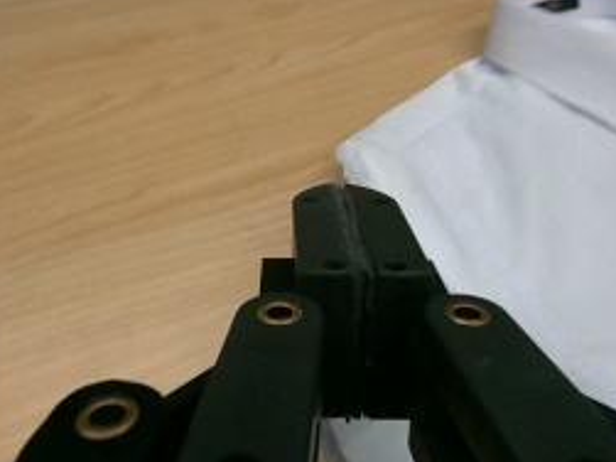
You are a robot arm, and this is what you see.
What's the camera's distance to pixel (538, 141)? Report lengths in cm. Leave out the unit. 30.4
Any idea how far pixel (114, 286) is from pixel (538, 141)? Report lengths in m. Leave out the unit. 0.240
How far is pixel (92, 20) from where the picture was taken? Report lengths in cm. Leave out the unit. 40.1
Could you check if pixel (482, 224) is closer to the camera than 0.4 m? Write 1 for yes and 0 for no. 1
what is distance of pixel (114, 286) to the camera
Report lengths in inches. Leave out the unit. 9.5
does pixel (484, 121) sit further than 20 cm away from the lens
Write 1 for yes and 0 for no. 1
